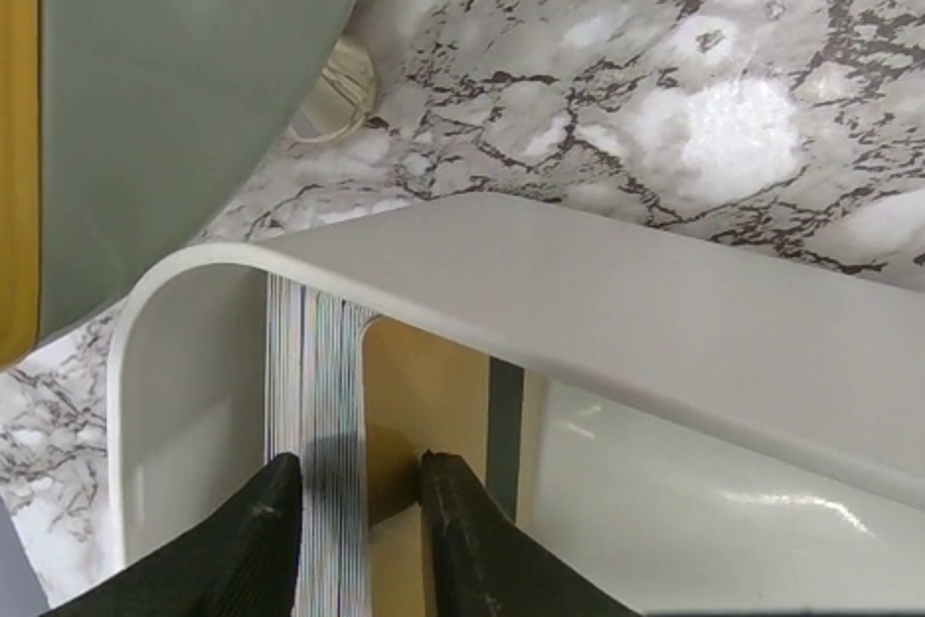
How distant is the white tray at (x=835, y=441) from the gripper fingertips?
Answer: 0.081 m
